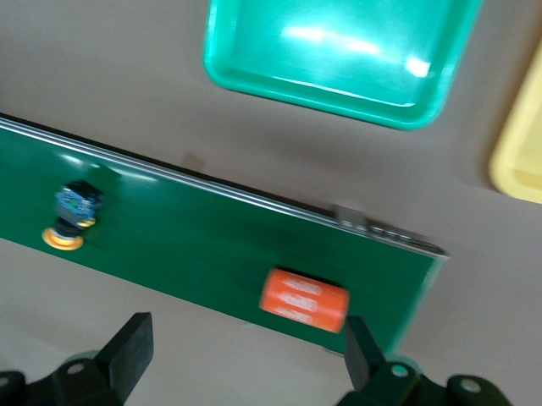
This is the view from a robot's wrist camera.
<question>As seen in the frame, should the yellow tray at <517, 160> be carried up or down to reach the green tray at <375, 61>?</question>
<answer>up</answer>
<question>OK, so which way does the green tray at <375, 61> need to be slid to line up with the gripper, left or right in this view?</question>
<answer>left</answer>
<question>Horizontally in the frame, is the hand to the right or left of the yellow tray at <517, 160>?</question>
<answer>left</answer>
